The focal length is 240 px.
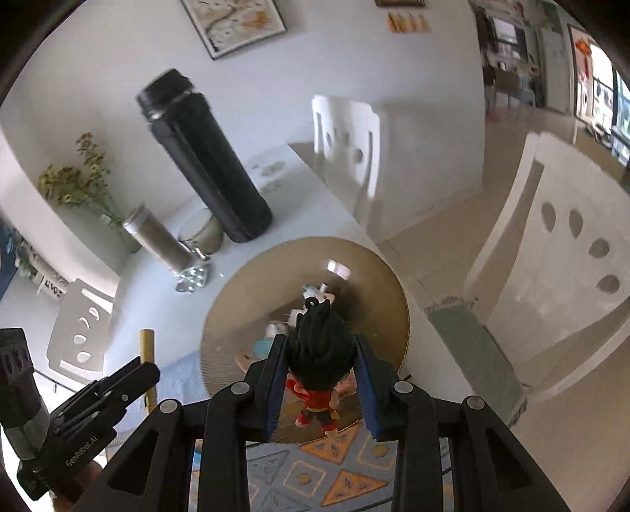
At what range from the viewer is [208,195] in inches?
15.51

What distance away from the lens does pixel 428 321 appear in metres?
0.294

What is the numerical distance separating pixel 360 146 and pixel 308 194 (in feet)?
0.552

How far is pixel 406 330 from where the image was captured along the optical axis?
0.225 metres

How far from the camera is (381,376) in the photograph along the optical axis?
0.086 meters

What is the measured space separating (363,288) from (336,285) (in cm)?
4.5

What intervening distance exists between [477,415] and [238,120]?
90.4 cm

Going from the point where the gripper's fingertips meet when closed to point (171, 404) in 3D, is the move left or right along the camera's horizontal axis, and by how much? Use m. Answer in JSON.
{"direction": "left", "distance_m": 0.052}

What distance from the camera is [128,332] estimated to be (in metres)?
0.488

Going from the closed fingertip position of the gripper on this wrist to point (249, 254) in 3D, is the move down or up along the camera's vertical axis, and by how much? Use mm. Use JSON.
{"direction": "up", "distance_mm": 87}

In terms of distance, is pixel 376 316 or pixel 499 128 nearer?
pixel 376 316

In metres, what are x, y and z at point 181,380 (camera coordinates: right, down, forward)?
(-0.243, 0.179, 0.357)

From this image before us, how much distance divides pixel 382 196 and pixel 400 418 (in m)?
0.512

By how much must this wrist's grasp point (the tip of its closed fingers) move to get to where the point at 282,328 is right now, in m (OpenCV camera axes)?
(-0.048, 0.029, 0.188)

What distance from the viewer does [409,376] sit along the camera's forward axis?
10.25 inches

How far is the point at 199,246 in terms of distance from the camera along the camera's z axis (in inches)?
18.65

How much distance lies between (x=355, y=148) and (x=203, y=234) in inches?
15.83

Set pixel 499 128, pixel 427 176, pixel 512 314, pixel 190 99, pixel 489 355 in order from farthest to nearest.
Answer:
pixel 499 128
pixel 427 176
pixel 489 355
pixel 512 314
pixel 190 99

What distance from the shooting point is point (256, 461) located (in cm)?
24.9

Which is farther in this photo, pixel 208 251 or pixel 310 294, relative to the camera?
pixel 208 251

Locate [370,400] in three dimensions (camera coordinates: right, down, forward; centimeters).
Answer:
(1.9, 4.3, 7.8)

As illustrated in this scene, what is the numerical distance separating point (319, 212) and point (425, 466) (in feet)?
1.596

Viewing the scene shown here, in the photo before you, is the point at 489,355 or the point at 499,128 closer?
the point at 489,355

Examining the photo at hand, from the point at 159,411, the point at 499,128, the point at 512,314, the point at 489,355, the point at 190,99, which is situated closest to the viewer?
the point at 159,411

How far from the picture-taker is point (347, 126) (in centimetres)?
50.6

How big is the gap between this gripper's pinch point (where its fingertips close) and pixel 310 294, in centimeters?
21.0

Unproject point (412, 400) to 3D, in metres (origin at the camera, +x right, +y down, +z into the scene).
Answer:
(0.031, 0.040, 0.069)
